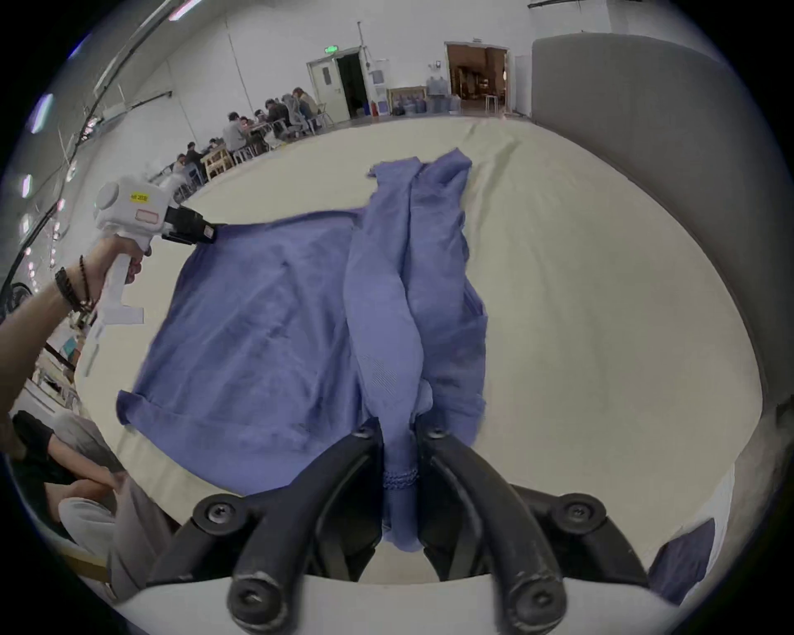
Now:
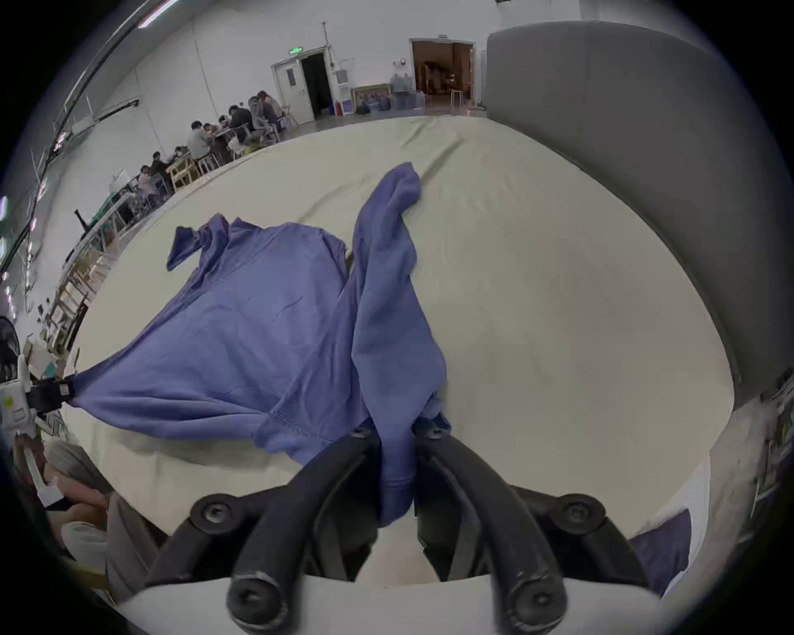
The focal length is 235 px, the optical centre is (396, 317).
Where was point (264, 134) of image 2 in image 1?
[300, 131]
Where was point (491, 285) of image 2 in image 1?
[582, 272]
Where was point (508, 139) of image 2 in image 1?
[558, 144]
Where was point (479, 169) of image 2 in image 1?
[543, 169]
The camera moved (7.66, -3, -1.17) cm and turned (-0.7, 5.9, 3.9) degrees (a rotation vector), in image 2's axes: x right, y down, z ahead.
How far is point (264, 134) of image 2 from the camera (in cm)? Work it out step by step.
In image 1: (300, 131)
Lens distortion: too large to triangulate
Depth: about 306.6 cm
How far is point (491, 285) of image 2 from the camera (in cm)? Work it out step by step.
In image 1: (582, 272)
Lens distortion: too large to triangulate
Depth: about 22.8 cm
